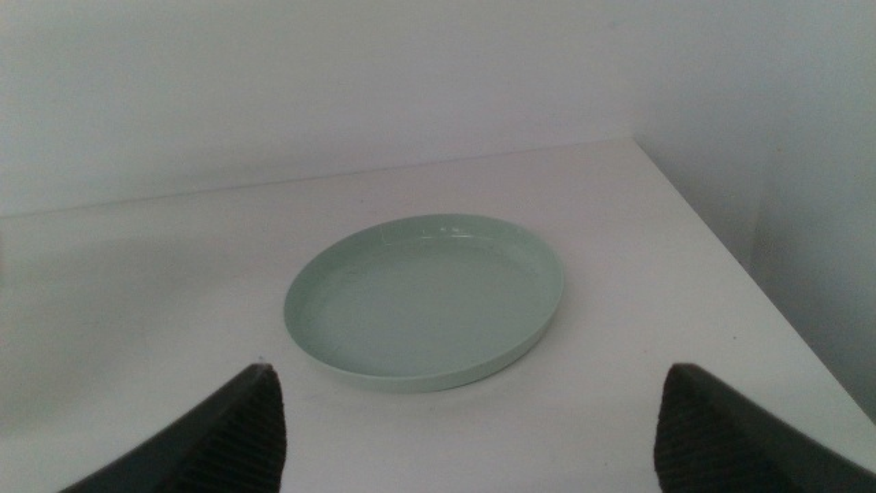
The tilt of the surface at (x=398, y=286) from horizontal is 2 deg.
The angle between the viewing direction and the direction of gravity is 59 deg.
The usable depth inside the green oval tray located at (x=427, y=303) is 17 mm.
